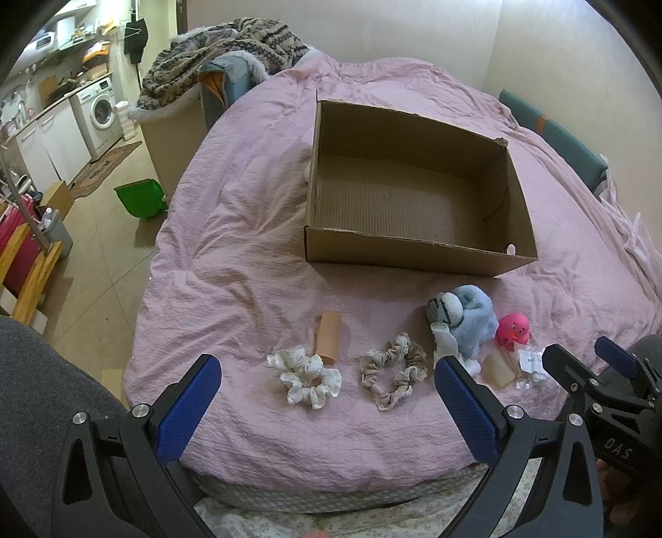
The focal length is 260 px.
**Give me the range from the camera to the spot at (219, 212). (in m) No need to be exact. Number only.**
0.34

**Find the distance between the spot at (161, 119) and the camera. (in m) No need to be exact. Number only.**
0.58

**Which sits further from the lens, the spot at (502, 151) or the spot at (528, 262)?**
spot at (502, 151)

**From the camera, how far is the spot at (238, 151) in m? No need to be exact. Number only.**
0.40

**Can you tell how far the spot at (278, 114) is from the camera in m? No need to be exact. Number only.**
0.52

